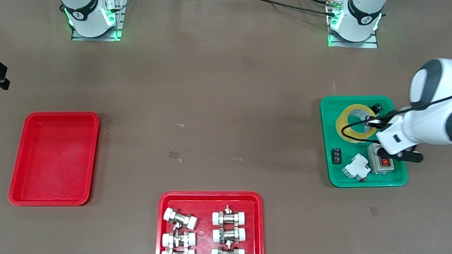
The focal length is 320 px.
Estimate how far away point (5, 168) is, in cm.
108.6
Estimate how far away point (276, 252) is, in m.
1.01
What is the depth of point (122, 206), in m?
1.05
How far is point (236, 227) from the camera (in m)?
1.00
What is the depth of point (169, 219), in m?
1.00
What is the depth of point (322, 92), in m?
1.19
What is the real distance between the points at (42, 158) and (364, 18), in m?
1.25
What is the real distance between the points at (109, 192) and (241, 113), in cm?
53.9
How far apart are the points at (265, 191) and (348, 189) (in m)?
0.28
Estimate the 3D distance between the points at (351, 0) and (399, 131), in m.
0.64
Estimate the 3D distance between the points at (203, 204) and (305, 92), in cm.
56.4
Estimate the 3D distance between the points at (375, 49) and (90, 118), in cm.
111.8
